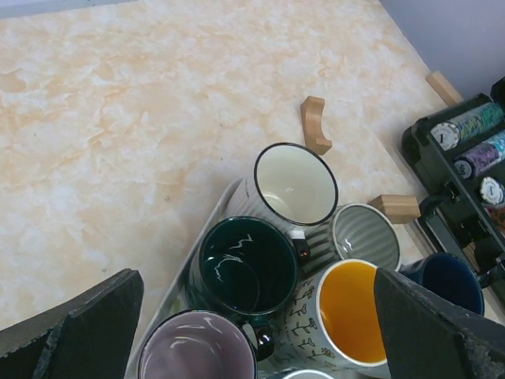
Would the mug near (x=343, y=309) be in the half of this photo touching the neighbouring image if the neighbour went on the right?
yes
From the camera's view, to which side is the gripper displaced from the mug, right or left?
left
